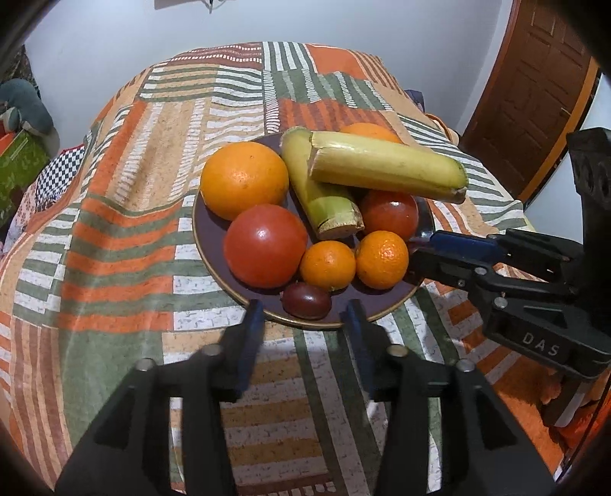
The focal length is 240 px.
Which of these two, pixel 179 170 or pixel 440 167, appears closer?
pixel 440 167

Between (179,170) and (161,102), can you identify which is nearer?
(179,170)

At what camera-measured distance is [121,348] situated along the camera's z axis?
0.358 ft

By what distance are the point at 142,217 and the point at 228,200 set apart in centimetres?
10.4

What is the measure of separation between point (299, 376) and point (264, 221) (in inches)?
3.47

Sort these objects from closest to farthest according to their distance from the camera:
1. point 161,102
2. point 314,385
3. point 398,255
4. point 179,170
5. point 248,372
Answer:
1. point 248,372
2. point 314,385
3. point 398,255
4. point 179,170
5. point 161,102

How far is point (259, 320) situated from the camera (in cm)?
10.9

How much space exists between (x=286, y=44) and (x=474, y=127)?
195.2cm

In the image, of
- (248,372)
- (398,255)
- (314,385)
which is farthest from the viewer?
(398,255)

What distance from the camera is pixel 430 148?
27.3 cm

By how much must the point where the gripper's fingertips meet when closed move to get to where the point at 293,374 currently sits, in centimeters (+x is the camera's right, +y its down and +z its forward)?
(-0.7, 3.7, -1.3)

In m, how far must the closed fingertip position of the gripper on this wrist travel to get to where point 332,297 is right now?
0.02

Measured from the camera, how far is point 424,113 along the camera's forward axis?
400 millimetres

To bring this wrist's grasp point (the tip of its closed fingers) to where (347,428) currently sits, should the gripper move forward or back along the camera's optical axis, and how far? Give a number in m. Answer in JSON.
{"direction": "back", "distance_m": 0.031}

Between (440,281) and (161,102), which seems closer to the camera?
(440,281)

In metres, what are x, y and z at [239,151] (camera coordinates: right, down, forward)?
(-0.046, -0.065, 0.147)

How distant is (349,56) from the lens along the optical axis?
0.42 meters

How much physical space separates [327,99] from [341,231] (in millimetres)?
257

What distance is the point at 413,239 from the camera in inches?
6.76

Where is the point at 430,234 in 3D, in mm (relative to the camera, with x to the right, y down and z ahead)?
(101, -10, 172)

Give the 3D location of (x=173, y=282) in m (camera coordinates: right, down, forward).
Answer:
(-0.090, 0.025, 0.139)

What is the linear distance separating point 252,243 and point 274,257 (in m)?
0.01

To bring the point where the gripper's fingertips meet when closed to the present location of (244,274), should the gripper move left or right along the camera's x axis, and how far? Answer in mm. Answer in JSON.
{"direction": "left", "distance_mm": 34}

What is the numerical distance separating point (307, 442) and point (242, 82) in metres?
0.43

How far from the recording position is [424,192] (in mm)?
136

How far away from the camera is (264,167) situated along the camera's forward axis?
14.8 centimetres

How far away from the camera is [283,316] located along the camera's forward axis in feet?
0.42
